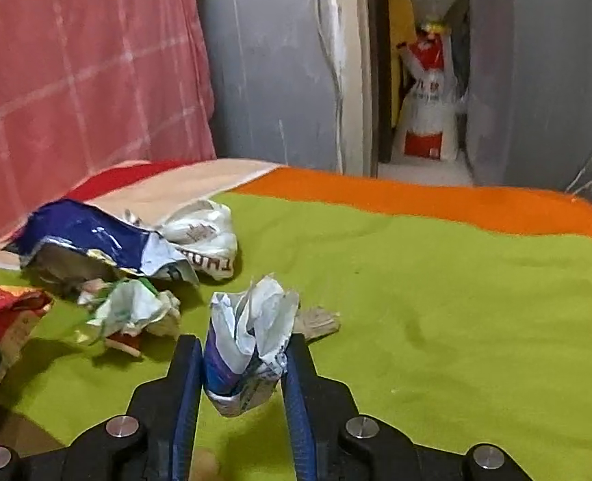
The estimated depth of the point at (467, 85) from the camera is 141.6 centimetres.
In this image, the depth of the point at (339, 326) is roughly 20.7 centimetres.
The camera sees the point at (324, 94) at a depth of 67.7 centimetres.
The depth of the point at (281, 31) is 63.0 centimetres.
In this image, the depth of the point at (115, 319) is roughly 17.4 centimetres.
